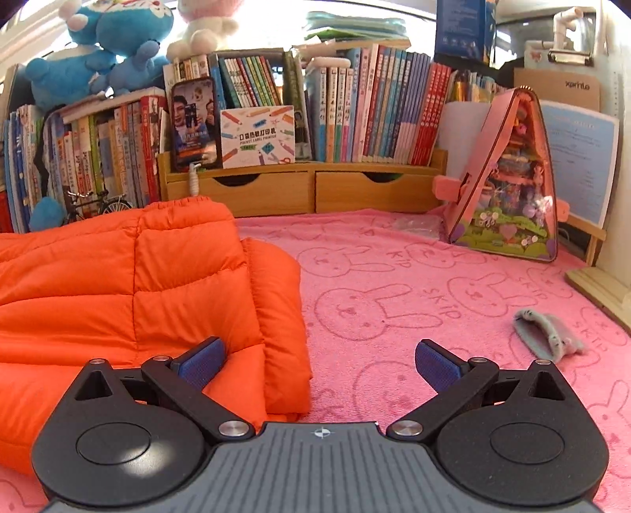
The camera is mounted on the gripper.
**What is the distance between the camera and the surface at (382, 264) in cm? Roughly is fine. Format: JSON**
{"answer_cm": 33}

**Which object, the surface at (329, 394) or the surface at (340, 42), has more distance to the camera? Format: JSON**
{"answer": "surface at (340, 42)"}

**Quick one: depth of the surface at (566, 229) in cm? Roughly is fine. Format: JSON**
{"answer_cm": 38}

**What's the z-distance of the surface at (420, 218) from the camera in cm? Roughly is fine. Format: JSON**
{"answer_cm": 45}

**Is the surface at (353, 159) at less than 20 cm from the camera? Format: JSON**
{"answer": false}

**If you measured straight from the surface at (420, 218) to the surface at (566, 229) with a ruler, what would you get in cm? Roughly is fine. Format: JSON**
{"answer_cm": 28}

